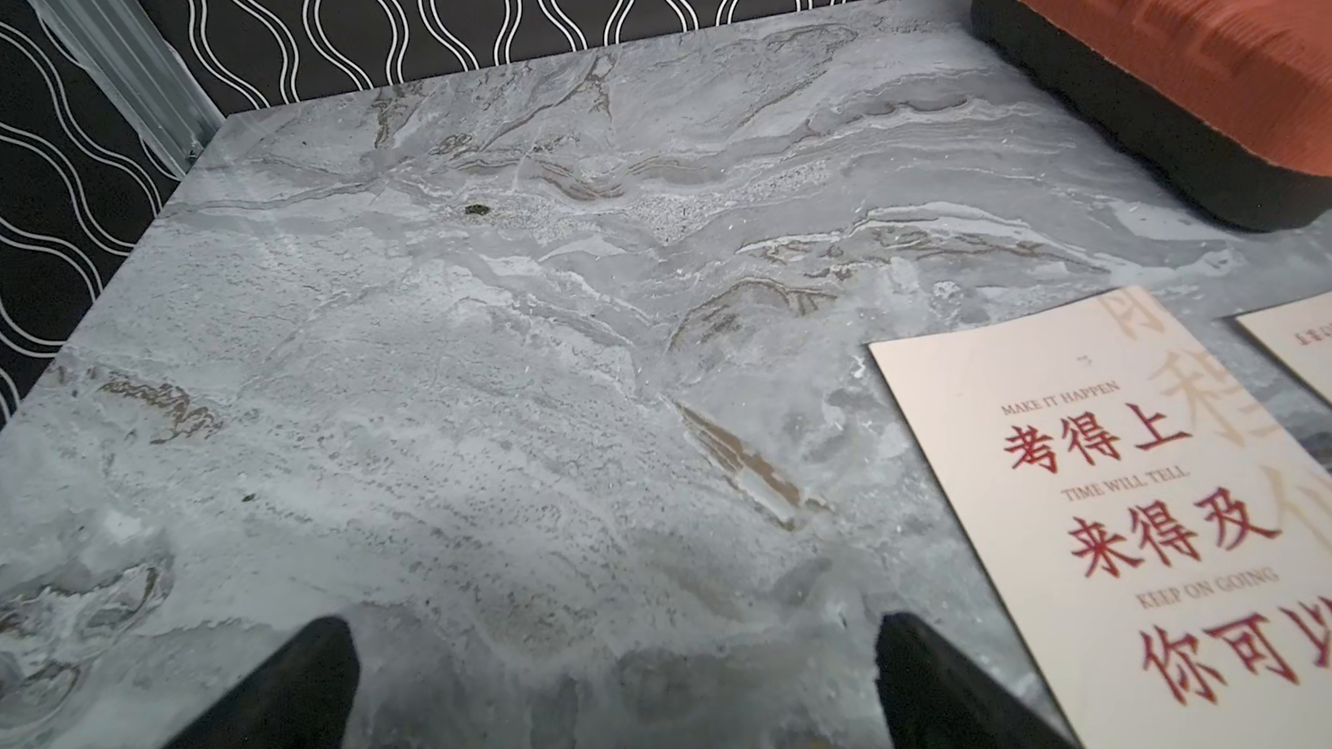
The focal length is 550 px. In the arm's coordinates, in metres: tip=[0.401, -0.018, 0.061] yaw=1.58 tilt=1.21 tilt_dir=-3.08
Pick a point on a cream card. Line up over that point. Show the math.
Cream card: pixel (1204, 585)
Spot straight below the gripper: (649, 715)
Error right in the picture ≈ 0.137 m
Error up in the picture ≈ 0.022 m
Picture right, in the arm's axes = (cos(yaw), sin(yaw)) = (cos(1.58), sin(1.58)) = (-0.009, 1.000)
Picture up, in the arm's axes = (-sin(yaw), cos(yaw)) = (-1.000, -0.009)
Move = error right × picture right + error up × picture up = 0.137 × (-0.009, 1.000) + 0.022 × (-1.000, -0.009) = (-0.023, 0.137) m
Goal = tip + move = (0.401, -0.018) + (-0.023, 0.137) = (0.378, 0.119) m
Length of the move = √((-0.023)² + 0.137²) = 0.139 m
Lined up already (within 0.02 m)? 0.139 ≥ 0.02, so no
